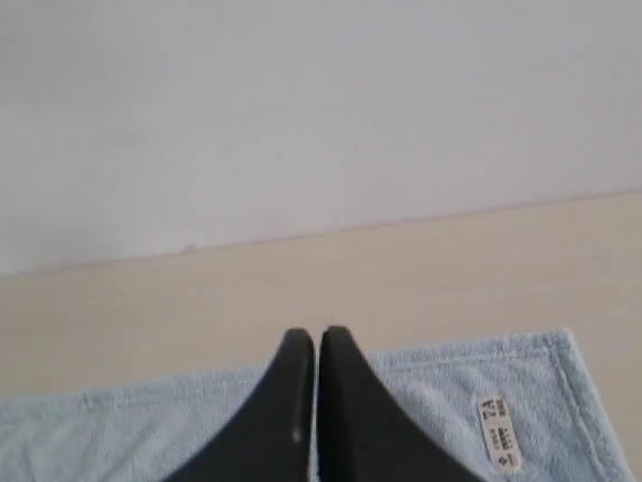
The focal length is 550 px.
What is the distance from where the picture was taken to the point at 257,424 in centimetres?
8.0

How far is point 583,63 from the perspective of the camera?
0.520 metres

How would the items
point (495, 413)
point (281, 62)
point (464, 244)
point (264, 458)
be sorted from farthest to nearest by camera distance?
point (464, 244), point (281, 62), point (495, 413), point (264, 458)

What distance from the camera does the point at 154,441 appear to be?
0.468m

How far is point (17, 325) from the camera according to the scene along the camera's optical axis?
2.060ft

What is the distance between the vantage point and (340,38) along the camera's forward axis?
1.634 feet

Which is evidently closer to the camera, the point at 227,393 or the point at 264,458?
the point at 264,458

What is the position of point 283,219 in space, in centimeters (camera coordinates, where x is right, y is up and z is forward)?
(-4.3, 2.5, 63.4)

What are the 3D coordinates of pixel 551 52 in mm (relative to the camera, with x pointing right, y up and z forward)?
(213, 174, 512)

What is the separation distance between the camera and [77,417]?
0.504 meters

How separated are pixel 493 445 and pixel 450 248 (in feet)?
0.758

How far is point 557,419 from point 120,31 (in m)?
0.478

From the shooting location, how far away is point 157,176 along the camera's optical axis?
0.591 metres

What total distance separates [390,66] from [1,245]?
487mm

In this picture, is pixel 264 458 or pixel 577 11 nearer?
pixel 264 458

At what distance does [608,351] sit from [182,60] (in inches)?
17.48

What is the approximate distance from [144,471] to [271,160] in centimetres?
30.9

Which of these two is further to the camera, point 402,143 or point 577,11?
point 402,143

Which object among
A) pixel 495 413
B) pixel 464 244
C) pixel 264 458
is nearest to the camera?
pixel 264 458

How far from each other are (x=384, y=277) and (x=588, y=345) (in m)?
0.198

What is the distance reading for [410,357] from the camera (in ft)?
1.607

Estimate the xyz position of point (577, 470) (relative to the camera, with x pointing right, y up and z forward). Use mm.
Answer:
(174, -155, 388)

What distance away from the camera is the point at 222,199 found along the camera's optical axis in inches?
24.12
